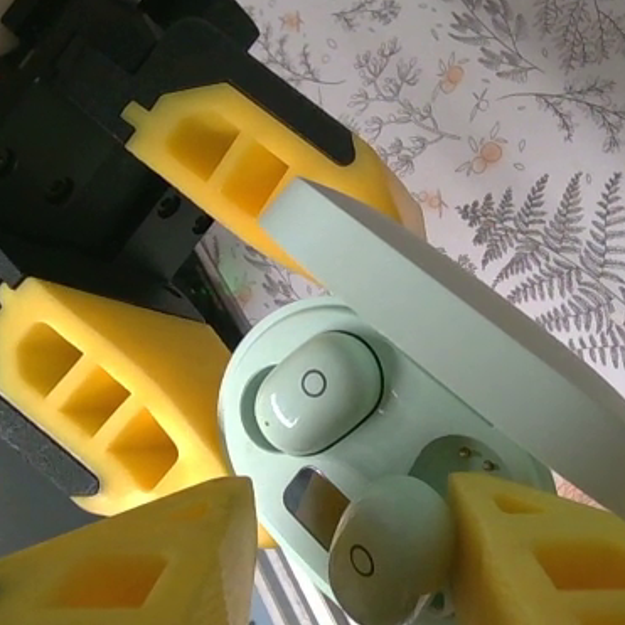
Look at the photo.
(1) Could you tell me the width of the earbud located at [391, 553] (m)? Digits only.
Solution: 0.019
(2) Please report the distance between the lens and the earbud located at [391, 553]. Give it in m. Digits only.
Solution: 0.081
